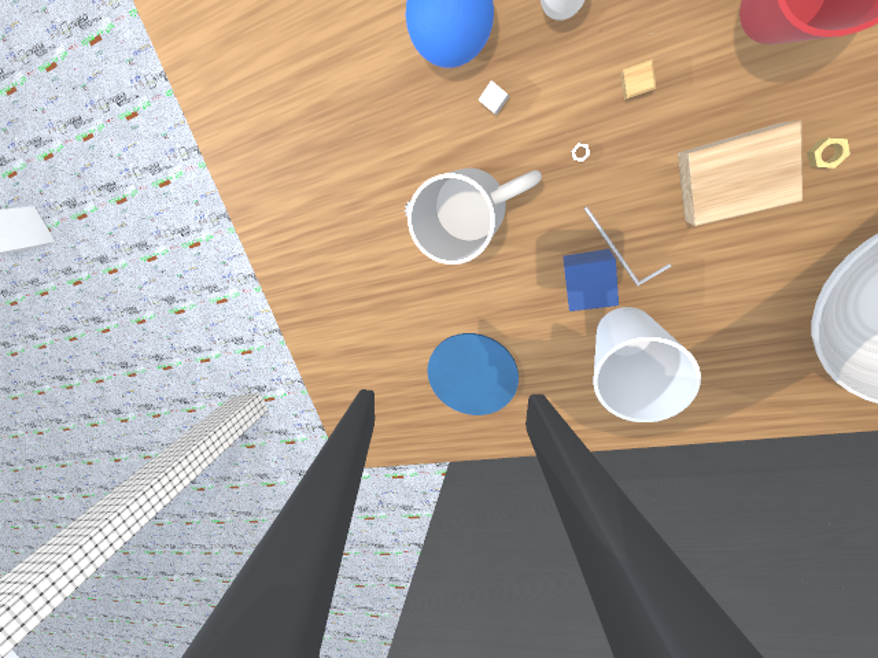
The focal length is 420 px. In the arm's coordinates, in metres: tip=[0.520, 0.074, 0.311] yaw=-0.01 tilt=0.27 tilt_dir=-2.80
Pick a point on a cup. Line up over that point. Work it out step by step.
Cup: pixel (642, 368)
Spot straight below the gripper: (509, 253)
Gap right in the picture ≈ 0.132 m
Gap up in the picture ≈ -0.086 m
Picture right, in the arm's axes = (cos(yaw), sin(yaw)) = (cos(-0.01), sin(-0.01)) = (1.000, -0.010)
Picture up, in the arm's axes = (-sin(yaw), cos(yaw)) = (0.010, 1.000)
Move = gap right * picture right + gap up * picture up = 0.132 * (1.000, -0.010) + (-0.086) * (0.010, 1.000) = (0.131, -0.087) m
Goal = tip + move = (0.520, 0.074) + (0.131, -0.087) = (0.651, -0.013) m
Length of the move = sqrt(0.131^2 + (-0.087)^2) = 0.157 m
Lined up already (within 0.02 m)? 0.157 >= 0.02, so no
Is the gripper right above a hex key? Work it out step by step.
Hex key: pixel (619, 255)
Spot straight below the gripper: (509, 253)
Gap right in the picture ≈ 0.096 m
Gap up in the picture ≈ 0.008 m
Picture right, in the arm's axes = (cos(yaw), sin(yaw)) = (cos(-0.01), sin(-0.01)) = (1.000, -0.010)
Picture up, in the arm's axes = (-sin(yaw), cos(yaw)) = (0.010, 1.000)
Move = gap right * picture right + gap up * picture up = 0.096 * (1.000, -0.010) + 0.008 * (0.010, 1.000) = (0.096, 0.007) m
Goal = tip + move = (0.520, 0.074) + (0.096, 0.007) = (0.616, 0.081) m
Length of the move = sqrt(0.096^2 + 0.007^2) = 0.096 m
Lined up (within 0.02 m)? 0.096 >= 0.02, so no
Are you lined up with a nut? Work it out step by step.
Nut: pixel (585, 156)
Spot straight below the gripper: (509, 253)
Gap right in the picture ≈ 0.053 m
Gap up in the picture ≈ 0.088 m
Picture right, in the arm's axes = (cos(yaw), sin(yaw)) = (cos(-0.01), sin(-0.01)) = (1.000, -0.010)
Picture up, in the arm's axes = (-sin(yaw), cos(yaw)) = (0.010, 1.000)
Move = gap right * picture right + gap up * picture up = 0.053 * (1.000, -0.010) + 0.088 * (0.010, 1.000) = (0.054, 0.087) m
Goal = tip + move = (0.520, 0.074) + (0.054, 0.087) = (0.574, 0.161) m
Length of the move = sqrt(0.054^2 + 0.087^2) = 0.102 m
Lined up (within 0.02 m)? 0.102 >= 0.02, so no
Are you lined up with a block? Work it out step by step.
Block: pixel (591, 280)
Spot straight below the gripper: (509, 253)
Gap right in the picture ≈ 0.072 m
Gap up in the picture ≈ -0.006 m
Picture right, in the arm's axes = (cos(yaw), sin(yaw)) = (cos(-0.01), sin(-0.01)) = (1.000, -0.010)
Picture up, in the arm's axes = (-sin(yaw), cos(yaw)) = (0.010, 1.000)
Move = gap right * picture right + gap up * picture up = 0.072 * (1.000, -0.010) + (-0.006) * (0.010, 1.000) = (0.072, -0.007) m
Goal = tip + move = (0.520, 0.074) + (0.072, -0.007) = (0.592, 0.067) m
Length of the move = sqrt(0.072^2 + (-0.007)^2) = 0.072 m
Lined up (within 0.02 m)? 0.072 >= 0.02, so no
